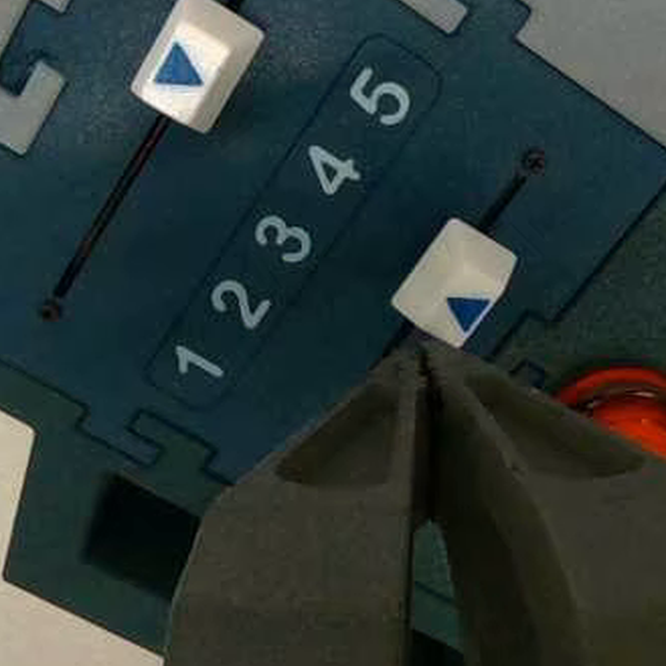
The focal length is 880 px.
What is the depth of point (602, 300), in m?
0.16
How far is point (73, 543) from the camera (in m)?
0.18
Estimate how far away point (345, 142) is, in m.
0.15
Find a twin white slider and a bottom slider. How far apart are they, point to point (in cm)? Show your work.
Twin white slider: at (197, 59), depth ≈ 12.8 cm
Bottom slider: at (452, 282), depth ≈ 14.2 cm
Offset across the image ≈ 5.1 cm
Depth offset = 14.2 - 12.8 = 1.4 cm
Straight-line distance = √(offset across the image² + depth offset²) = √(5.1² + 1.4²) = 5.3 cm
